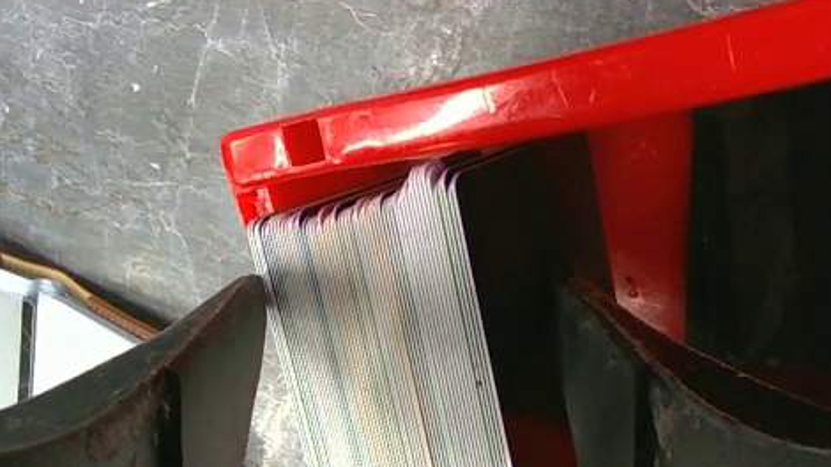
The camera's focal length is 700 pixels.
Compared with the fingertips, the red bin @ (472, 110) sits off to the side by 1.0 centimetres right.
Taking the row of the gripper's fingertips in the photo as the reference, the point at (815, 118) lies above it.
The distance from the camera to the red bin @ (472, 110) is 9.9 centimetres.
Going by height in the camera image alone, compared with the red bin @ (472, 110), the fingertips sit lower.
